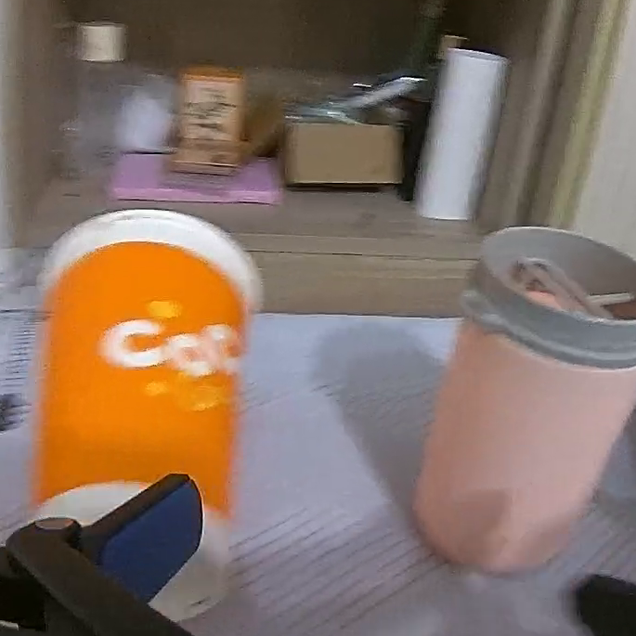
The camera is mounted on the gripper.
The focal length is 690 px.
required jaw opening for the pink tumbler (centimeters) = 5.6
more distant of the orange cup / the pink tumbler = orange cup
